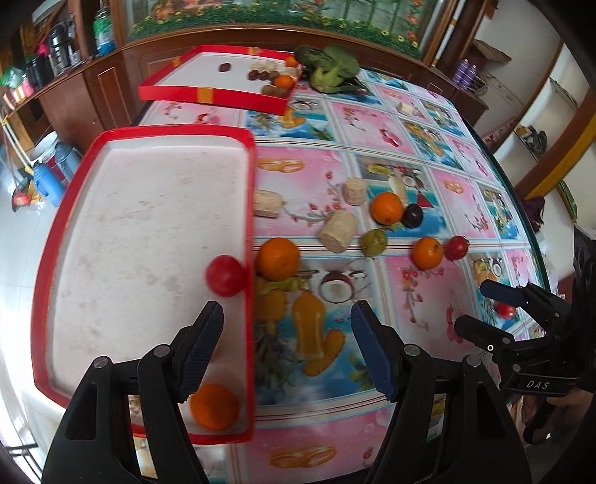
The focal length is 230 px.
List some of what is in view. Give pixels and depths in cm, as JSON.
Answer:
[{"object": "tomato", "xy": [225, 276], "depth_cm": 16.1}, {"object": "orange", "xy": [214, 408], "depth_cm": 11.5}]

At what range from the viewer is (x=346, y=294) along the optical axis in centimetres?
19.8

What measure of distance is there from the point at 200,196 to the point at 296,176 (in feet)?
0.356

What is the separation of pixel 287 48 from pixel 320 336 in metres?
1.295

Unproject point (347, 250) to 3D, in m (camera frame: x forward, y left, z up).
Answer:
(0.218, -0.059, -0.006)

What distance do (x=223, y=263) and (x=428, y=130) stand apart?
482 millimetres

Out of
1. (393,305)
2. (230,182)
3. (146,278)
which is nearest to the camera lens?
(146,278)

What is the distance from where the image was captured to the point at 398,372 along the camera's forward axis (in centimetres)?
6.4

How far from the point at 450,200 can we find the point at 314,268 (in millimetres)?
256

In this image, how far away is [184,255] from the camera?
185mm

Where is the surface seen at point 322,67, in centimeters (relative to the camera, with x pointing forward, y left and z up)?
(31.6, -6.5, 31.6)

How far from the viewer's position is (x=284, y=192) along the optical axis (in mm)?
239

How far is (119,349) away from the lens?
0.135m

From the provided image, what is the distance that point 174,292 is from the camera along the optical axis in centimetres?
16.9

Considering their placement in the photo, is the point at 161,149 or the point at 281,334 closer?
the point at 281,334

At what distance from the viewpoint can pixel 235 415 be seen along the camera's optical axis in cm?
11.9

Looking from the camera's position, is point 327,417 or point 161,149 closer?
point 327,417

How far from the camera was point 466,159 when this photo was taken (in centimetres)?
36.2
